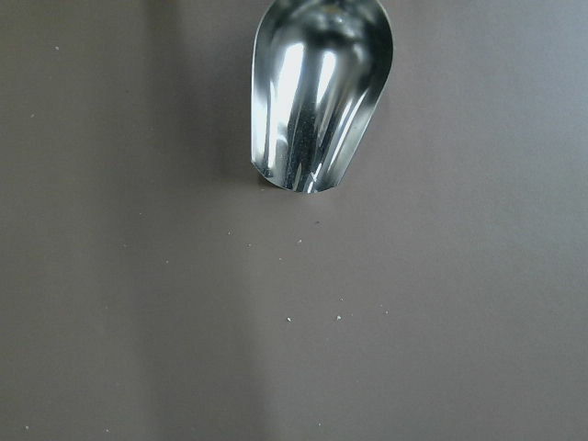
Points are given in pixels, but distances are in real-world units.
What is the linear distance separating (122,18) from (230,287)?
0.228m

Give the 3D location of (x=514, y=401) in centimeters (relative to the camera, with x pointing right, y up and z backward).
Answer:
(17.4, -14.4, -33.6)

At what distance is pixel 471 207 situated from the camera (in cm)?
33.4

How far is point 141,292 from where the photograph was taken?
33.8 centimetres

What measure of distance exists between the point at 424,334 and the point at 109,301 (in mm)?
251

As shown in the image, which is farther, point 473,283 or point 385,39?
point 473,283

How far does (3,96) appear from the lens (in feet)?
1.102

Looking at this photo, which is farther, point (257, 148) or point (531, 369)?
point (531, 369)

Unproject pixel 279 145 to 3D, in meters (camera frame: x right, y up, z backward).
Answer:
(-0.011, 0.054, -0.315)

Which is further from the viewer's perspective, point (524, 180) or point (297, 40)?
point (524, 180)

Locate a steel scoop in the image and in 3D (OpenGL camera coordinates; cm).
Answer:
(317, 92), at (1.6, 9.2, -30.8)

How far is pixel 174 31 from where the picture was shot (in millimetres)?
334

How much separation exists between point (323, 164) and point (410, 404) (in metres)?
0.202

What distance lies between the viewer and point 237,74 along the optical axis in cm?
33.4

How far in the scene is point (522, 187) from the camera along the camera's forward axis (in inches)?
13.11

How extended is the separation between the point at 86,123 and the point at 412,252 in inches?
10.88

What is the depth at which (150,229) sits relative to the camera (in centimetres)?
33.7

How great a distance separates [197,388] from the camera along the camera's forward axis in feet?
1.111
